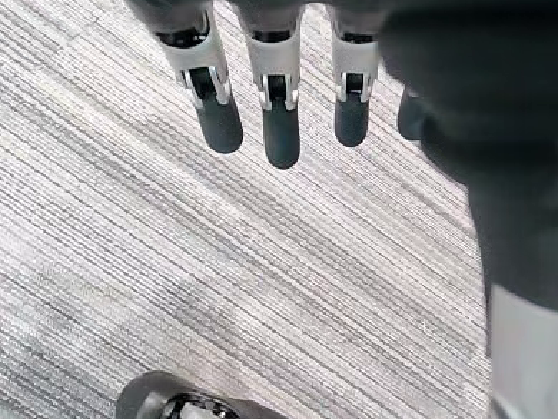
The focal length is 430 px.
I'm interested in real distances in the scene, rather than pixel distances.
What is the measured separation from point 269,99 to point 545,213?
0.12 metres

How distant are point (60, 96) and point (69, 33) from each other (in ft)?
0.24

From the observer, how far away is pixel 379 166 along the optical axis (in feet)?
1.66

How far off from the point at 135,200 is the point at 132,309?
0.345 feet

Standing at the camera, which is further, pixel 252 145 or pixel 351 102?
pixel 252 145

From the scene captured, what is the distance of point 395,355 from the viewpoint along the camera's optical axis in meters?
0.44

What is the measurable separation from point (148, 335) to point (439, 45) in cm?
40.6

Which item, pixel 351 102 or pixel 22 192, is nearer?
pixel 351 102

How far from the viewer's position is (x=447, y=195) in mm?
514

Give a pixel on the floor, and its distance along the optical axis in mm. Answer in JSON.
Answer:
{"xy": [25, 233], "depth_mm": 417}

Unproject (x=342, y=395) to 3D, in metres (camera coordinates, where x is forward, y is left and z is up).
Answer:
(0.420, -0.063, -0.183)

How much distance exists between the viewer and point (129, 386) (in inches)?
15.11

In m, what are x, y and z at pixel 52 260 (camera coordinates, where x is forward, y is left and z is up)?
(0.413, 0.202, -0.046)

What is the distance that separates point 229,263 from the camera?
43.9 centimetres

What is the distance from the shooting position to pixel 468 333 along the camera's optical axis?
0.47 m

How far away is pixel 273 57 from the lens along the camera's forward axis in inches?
5.31

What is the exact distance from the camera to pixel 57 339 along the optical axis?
1.293ft
